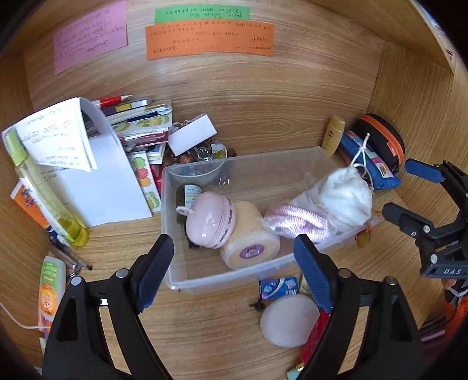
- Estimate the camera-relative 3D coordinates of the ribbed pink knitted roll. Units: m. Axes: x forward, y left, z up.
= (0.162, -0.059, -0.033)
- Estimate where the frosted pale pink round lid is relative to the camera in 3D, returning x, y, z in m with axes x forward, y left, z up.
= (0.145, -0.058, -0.138)
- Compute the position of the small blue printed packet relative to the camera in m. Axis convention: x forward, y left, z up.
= (0.192, -0.055, -0.121)
